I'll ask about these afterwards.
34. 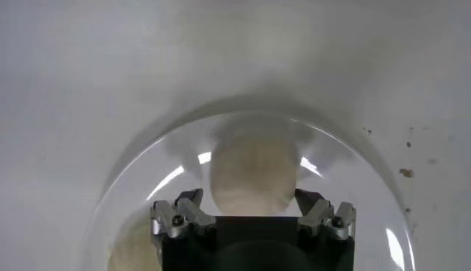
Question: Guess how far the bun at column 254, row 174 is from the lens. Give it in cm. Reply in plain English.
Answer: Approximately 24.1 cm.

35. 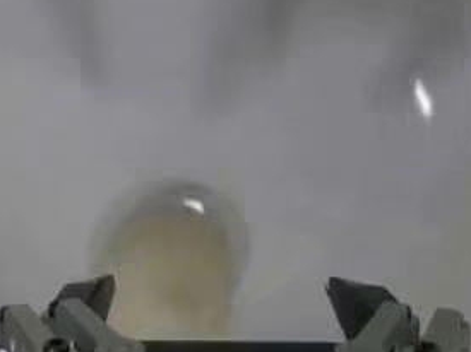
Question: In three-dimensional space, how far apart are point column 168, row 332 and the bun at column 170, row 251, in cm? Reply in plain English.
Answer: 4.7 cm

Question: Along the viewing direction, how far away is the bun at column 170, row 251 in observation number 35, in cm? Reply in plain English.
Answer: I'd say 32.4 cm.

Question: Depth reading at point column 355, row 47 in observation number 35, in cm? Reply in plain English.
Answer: 31.9 cm or so.

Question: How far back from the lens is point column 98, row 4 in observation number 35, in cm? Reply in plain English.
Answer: About 28.7 cm from the camera.

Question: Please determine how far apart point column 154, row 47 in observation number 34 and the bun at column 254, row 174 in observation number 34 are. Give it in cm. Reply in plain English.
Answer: Looks like 16.6 cm.

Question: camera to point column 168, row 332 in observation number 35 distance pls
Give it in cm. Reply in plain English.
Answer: Point column 168, row 332 in observation number 35 sits about 32.6 cm away.

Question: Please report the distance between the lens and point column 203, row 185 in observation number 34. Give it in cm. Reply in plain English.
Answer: Point column 203, row 185 in observation number 34 sits about 24.5 cm away.

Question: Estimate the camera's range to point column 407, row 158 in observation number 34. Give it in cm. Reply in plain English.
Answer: The camera is 25.3 cm from point column 407, row 158 in observation number 34.

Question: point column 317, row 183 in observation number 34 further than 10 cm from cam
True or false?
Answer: true

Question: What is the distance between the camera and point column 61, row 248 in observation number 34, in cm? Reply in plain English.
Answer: That's 24.2 cm.

